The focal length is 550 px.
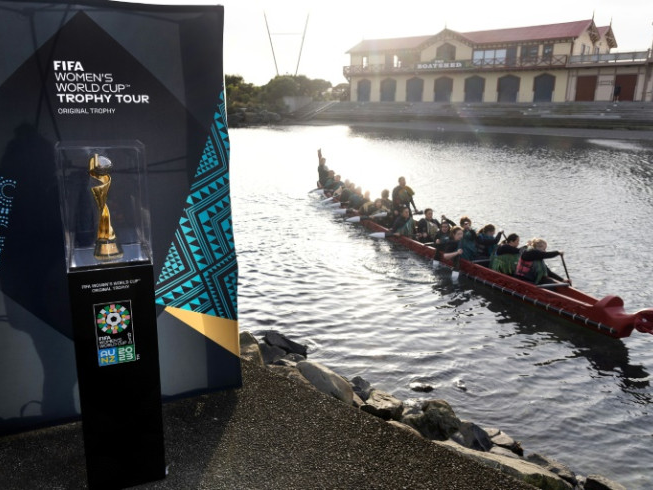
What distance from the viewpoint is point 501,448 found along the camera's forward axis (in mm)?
7790

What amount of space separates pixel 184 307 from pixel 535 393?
663 cm

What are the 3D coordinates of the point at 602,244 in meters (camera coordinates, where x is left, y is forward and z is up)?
(-9.15, 18.41, 0.02)

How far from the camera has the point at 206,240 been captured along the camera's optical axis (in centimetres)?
597

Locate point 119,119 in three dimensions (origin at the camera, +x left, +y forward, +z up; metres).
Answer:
(2.06, 5.43, 1.25)

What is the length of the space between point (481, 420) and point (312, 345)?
379cm

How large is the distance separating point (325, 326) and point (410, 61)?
207 feet

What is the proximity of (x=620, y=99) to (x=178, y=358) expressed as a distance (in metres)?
59.9

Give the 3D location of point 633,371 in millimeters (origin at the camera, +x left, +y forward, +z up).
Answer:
(-5723, 10367, -2360)

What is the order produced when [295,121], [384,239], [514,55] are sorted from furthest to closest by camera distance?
1. [295,121]
2. [514,55]
3. [384,239]

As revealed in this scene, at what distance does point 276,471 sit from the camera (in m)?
5.00

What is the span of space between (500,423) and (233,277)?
522 centimetres

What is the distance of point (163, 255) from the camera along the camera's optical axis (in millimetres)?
5776

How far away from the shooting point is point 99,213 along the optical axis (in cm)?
464

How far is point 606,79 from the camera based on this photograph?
55.2m

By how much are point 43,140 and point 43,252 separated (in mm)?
1078

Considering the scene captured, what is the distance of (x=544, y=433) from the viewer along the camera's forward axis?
8560 mm

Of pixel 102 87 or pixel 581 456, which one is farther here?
pixel 581 456

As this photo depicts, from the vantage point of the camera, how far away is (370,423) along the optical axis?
5755 mm

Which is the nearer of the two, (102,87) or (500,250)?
(102,87)

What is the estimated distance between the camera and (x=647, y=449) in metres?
8.18

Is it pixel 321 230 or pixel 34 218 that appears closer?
pixel 34 218

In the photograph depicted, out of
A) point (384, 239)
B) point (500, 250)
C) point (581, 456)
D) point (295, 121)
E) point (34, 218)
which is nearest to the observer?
point (34, 218)
